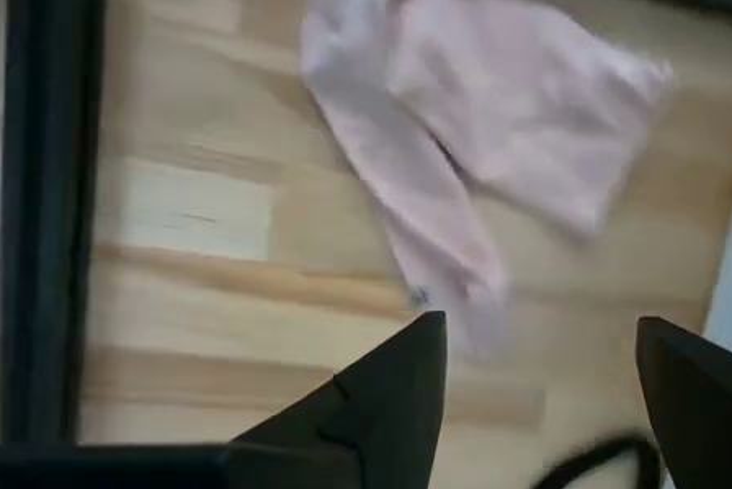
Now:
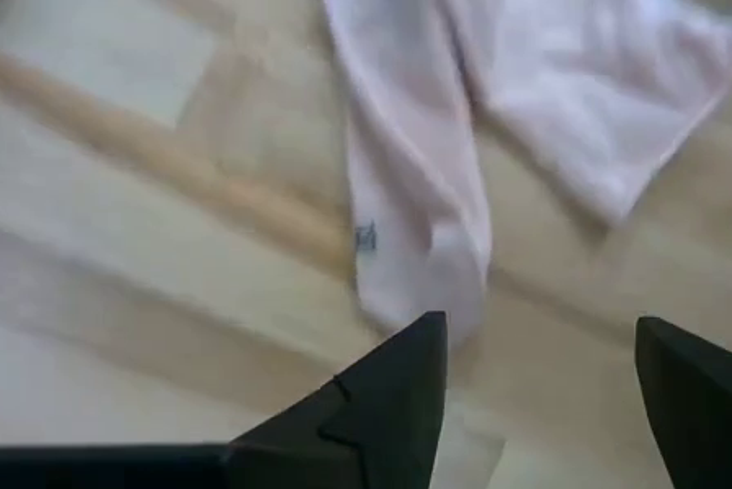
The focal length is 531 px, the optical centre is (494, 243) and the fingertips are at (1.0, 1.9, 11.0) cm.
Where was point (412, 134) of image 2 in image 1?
[431, 222]
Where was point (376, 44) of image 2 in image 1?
[385, 161]
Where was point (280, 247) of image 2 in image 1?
[365, 315]
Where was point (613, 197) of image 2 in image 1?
[583, 218]
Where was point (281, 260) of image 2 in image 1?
[373, 325]
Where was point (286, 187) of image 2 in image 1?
[356, 274]
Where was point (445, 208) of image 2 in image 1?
[467, 265]
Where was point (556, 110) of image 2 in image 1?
[528, 165]
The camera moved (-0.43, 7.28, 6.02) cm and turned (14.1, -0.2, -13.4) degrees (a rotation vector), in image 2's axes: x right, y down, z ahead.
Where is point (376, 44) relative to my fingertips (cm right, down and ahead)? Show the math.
Same point in image 1: (385, 161)
Lens distortion: small
With the camera's turn undone = (385, 161) rotated by (-14.1, 0.2, 13.4) degrees = (395, 269)
Disparity in y = 269 - 44 = 225 px
Pixels from centre = 269 - 243 = 26 px
Depth = (focal length * move down - pixels from centre * move ahead) / disparity = (531 * 7.28 - 26 * 6.02) / 225 = (3865.68 - 156.52) / 225 = 3709.16 / 225 = 16.5 cm
Right of the camera = (x - centre x) * depth / focal length = (376 - 494) * 16.5 / 531 = -3.7 cm
Down from the camera = (y - centre y) * depth / focal length = (44 - 243) * 16.5 / 531 = -6.2 cm
From the fingertips = (right, down, depth) - fingertips = (-3.7, -6.2, 16.5) - (1.0, 1.9, 11.0) = (-4.7, -8.1, 5.5) cm
Between the fingers? no
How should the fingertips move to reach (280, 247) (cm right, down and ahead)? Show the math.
Same point in image 1: (365, 315)
Lens distortion: small
With the camera's turn undone = (365, 315) rotated by (-14.1, 0.2, 13.4) degrees = (330, 419)
Disparity in y = 419 - 247 = 172 px
Pixels from centre = 419 - 243 = 176 px
Depth = (focal length * move down - pixels from centre * move ahead) / disparity = (531 * 7.28 - 176 * 6.02) / 172 = (3865.68 - 1059.52) / 172 = 2806.16 / 172 = 16.3 cm
Right of the camera = (x - centre x) * depth / focal length = (280 - 494) * 16.3 / 531 = -6.6 cm
Down from the camera = (y - centre y) * depth / focal length = (247 - 243) * 16.3 / 531 = 0.1 cm
From the fingertips = (right, down, depth) - fingertips = (-6.6, 0.1, 16.3) - (1.0, 1.9, 11.0) = (-7.6, -1.8, 5.3) cm
Between the fingers? no
